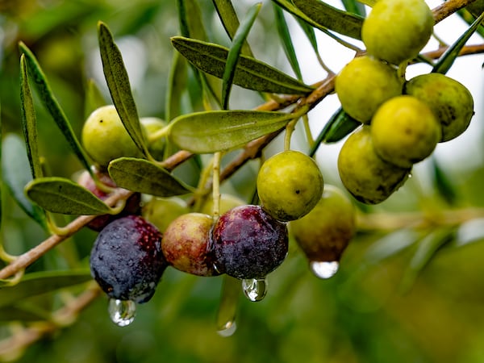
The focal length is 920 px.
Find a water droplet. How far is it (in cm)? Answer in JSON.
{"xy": [324, 268], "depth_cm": 19.8}
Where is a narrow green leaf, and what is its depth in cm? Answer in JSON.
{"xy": [243, 72], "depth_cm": 17.1}
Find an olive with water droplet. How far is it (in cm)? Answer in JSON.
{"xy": [128, 259], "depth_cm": 17.4}
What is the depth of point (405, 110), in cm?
14.4
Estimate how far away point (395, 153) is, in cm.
14.6
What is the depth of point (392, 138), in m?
0.145
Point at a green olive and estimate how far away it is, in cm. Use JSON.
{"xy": [368, 169], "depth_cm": 15.6}
